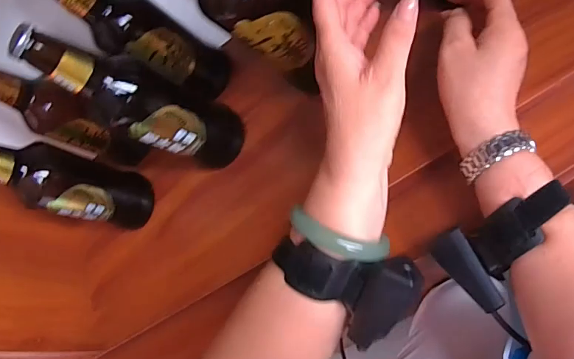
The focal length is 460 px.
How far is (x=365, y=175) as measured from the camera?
0.978 ft

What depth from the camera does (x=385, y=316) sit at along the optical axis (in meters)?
0.307

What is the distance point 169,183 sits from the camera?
1.753 ft

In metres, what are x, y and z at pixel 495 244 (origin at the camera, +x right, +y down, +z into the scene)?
(0.142, 0.046, 0.286)

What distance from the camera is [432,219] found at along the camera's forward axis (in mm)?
378

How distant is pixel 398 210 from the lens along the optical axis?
387mm

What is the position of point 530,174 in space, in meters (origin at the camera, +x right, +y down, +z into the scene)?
(0.161, -0.003, 0.271)

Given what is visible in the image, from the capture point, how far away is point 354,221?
307mm

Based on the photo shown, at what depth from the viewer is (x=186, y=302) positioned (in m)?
0.489

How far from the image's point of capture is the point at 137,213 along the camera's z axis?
523mm

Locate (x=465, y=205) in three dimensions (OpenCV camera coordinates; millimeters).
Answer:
(152, 23, 368)

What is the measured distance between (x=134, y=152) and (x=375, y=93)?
39.5cm

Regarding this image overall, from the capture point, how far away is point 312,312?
0.311m
